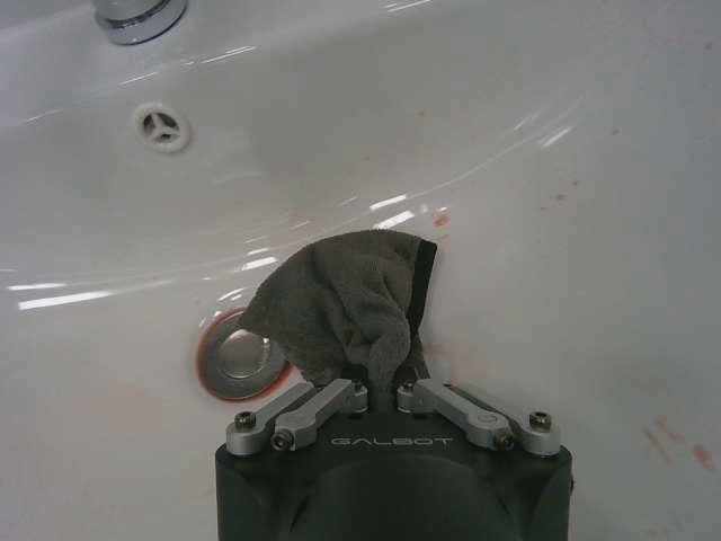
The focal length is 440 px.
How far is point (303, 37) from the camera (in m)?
0.215
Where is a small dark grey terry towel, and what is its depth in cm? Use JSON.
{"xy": [344, 301], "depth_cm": 19.1}
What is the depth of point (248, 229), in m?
0.276
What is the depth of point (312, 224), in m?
0.272
